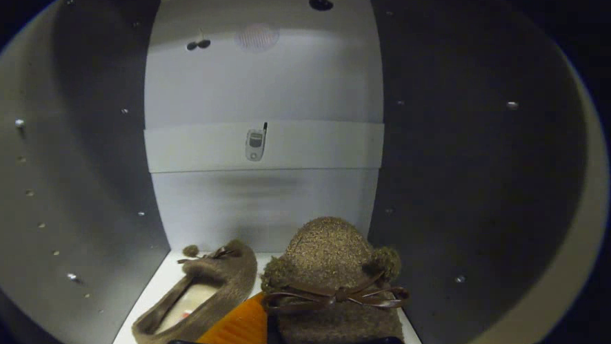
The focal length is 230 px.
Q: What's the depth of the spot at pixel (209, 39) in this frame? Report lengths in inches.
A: 9.3 in.
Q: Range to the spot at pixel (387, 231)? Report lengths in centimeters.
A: 30.1 cm.
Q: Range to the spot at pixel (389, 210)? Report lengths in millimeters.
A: 299 mm.
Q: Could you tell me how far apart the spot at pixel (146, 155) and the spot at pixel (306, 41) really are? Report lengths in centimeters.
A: 28.5 cm.
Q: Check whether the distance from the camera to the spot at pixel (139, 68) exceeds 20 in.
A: Nope.
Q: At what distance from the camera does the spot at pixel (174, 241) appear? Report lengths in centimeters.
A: 31.3 cm.
